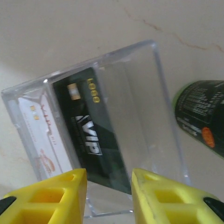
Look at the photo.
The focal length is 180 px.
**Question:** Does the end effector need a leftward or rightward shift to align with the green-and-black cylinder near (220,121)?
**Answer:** right

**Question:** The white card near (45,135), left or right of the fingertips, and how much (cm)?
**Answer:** 4.8 centimeters to the left

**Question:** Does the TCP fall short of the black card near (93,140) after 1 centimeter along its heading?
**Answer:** yes

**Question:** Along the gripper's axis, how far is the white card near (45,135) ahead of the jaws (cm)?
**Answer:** 4.5 centimeters

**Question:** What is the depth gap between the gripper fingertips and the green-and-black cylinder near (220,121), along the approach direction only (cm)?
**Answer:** 1.3 centimeters

